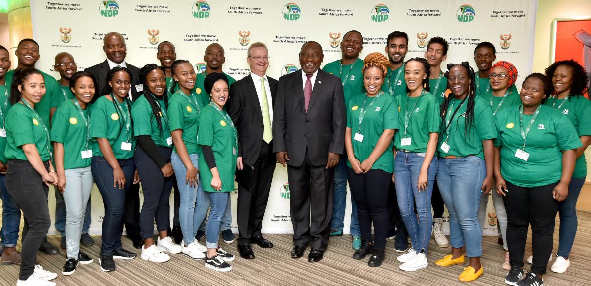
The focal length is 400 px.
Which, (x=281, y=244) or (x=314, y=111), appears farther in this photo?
(x=281, y=244)

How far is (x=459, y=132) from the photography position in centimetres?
298

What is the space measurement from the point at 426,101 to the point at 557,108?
3.70 feet

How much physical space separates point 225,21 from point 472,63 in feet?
8.90

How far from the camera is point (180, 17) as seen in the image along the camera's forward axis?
13.8 feet

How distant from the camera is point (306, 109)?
336 centimetres

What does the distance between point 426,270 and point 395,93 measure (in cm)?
156

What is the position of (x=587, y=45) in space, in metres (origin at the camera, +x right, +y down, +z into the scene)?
(3.82, -1.28, 5.21)

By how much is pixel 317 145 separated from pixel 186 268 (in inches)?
59.0

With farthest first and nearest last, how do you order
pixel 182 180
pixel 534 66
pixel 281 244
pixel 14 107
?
pixel 534 66
pixel 281 244
pixel 182 180
pixel 14 107

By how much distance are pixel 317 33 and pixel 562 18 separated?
139 inches

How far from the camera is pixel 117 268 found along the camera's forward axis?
10.8ft

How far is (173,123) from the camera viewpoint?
3193 millimetres

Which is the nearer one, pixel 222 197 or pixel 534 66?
pixel 222 197

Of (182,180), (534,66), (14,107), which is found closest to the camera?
(14,107)

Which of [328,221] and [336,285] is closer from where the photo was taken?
[336,285]

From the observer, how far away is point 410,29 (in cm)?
429

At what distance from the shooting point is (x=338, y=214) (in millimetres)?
4078

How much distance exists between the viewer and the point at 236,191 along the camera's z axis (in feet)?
14.6

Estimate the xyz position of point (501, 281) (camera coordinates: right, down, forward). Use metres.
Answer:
(1.61, 1.09, 3.12)

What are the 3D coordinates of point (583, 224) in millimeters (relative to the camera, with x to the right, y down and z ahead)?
(3430, 968, 4742)

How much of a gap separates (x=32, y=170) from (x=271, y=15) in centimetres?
267

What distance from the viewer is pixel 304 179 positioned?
352 cm
